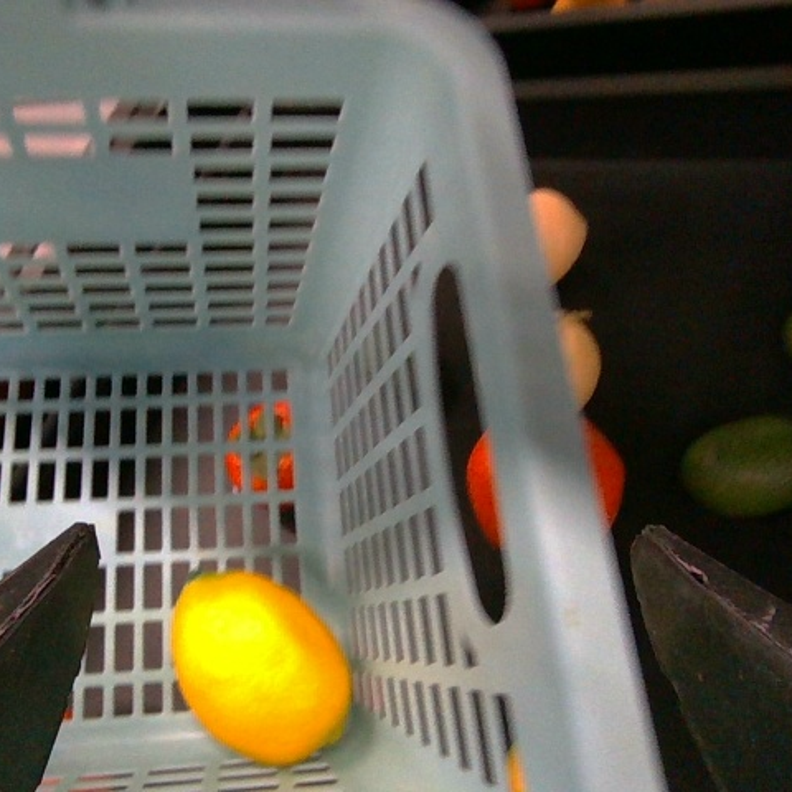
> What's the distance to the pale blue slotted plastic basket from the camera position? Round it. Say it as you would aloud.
fifteen centimetres
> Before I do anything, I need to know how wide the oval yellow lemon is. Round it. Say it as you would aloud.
nine centimetres
